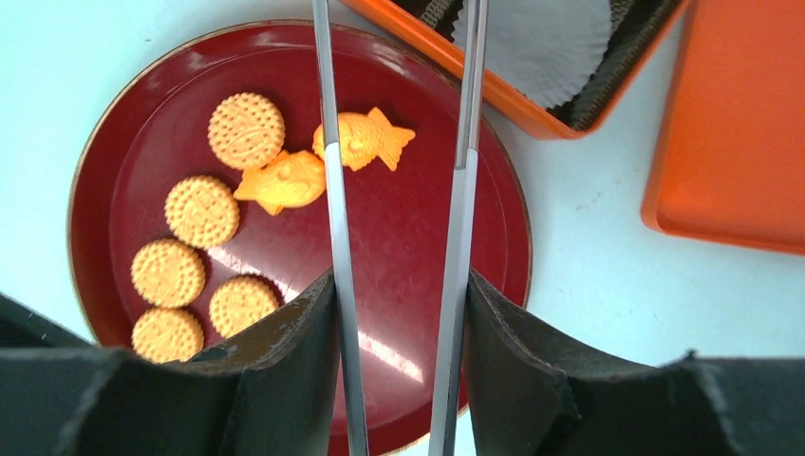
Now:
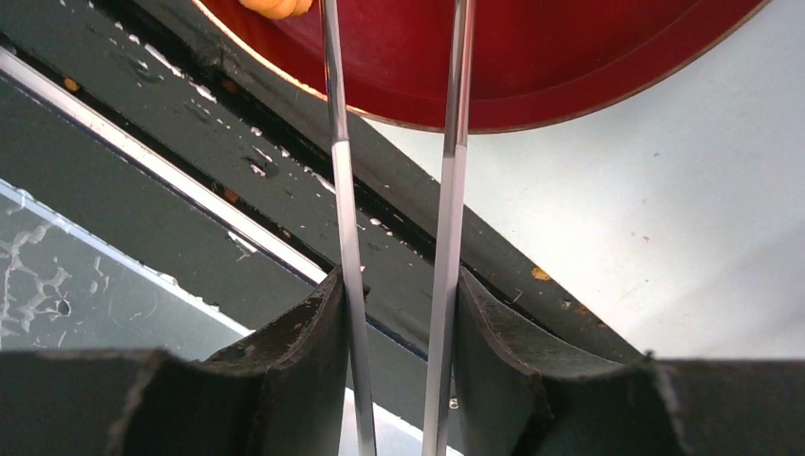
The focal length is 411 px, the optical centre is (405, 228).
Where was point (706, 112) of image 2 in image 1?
hidden
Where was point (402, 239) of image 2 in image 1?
out of view
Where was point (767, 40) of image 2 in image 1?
hidden
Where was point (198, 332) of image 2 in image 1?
out of view
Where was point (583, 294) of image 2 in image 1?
out of view
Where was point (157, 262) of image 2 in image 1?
out of view
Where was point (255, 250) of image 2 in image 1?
out of view
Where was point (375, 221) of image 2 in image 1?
out of view
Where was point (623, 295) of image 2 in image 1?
out of view
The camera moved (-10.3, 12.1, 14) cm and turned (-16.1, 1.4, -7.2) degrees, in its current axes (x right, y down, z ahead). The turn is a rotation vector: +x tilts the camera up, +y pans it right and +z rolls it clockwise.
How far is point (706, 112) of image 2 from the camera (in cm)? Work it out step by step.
Match in image 1: hidden, so can't triangulate
Estimated depth ≈ 20.8 cm
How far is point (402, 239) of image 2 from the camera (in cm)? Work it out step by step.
Match in image 1: out of view, so can't triangulate
Estimated depth ≈ 24.5 cm
